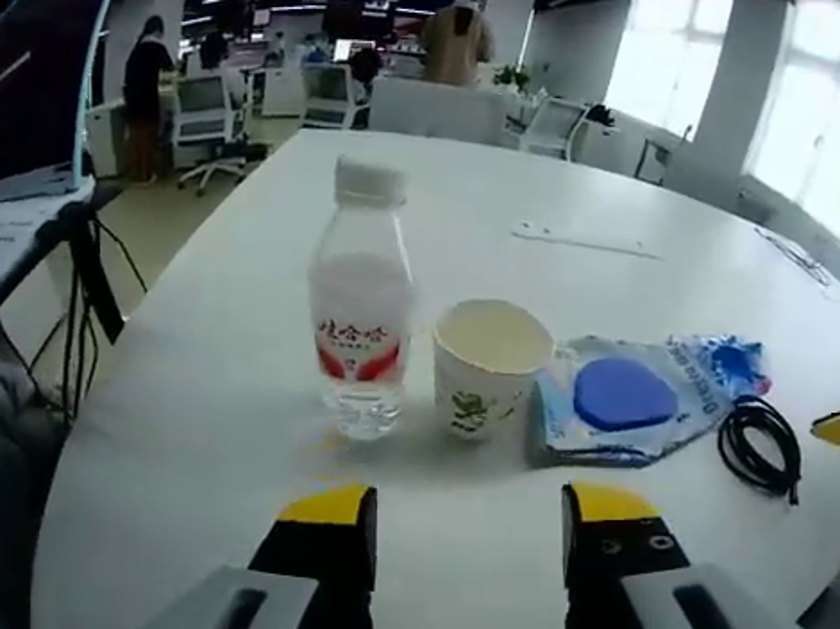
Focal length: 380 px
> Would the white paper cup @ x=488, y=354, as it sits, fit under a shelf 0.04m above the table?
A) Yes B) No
B
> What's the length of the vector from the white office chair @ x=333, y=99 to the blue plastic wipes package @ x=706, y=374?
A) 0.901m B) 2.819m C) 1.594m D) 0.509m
B
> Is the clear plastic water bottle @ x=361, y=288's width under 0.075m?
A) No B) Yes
B
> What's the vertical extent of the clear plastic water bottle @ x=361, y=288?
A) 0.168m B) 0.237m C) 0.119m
A
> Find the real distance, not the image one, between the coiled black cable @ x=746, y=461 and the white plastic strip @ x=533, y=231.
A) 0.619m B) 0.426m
B
